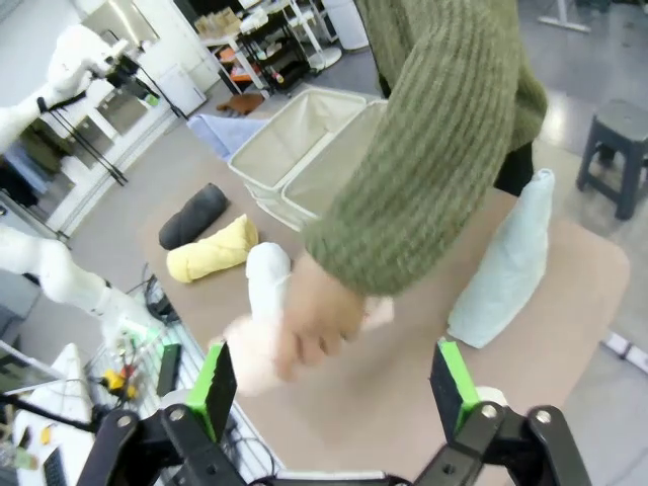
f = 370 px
When the grey-blue cone-folded towel at pixel column 506, row 265 and point column 343, row 44 are compared by camera distance, the farther is point column 343, row 44.
The distance between the camera and point column 535, row 144 comes out to 1.705 m.
Point column 284, row 189 sits 0.645 m from the camera.
Straight-line distance, the grey-blue cone-folded towel at pixel column 506, row 265 to point column 574, row 189: 1.476 m.
The scene depth at point column 83, row 337 is 2.610 m.
Point column 529, row 370 is at a depth of 0.440 m.
The distance from point column 83, row 337 to point column 343, row 44 is 3.519 m.
